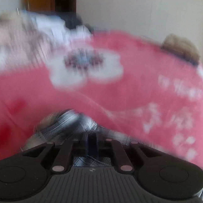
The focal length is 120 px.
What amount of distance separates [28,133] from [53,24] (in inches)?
14.30

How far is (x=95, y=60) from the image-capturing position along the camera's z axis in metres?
0.371

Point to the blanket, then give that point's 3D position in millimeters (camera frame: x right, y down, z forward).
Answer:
(109, 94), at (17, -16, 247)

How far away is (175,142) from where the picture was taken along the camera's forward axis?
162 mm

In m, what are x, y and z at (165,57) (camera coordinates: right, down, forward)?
(0.319, -0.221, 0.489)

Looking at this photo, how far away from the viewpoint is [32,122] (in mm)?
186

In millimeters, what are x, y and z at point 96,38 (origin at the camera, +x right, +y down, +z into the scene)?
(-24, -368, 609)

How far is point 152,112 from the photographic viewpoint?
8.26 inches

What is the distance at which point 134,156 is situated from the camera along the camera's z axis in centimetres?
7.4

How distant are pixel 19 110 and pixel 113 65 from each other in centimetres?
29.0

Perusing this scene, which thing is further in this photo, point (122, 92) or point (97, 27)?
point (97, 27)

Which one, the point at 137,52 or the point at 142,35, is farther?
the point at 142,35

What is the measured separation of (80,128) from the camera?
14.5cm

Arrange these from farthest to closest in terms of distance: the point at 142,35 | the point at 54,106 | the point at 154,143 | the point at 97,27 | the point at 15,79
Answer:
the point at 97,27 > the point at 142,35 > the point at 15,79 > the point at 54,106 > the point at 154,143

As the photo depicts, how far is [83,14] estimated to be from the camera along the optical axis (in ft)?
5.114

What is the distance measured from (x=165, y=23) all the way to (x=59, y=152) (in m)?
1.641

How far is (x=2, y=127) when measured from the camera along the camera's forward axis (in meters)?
0.165
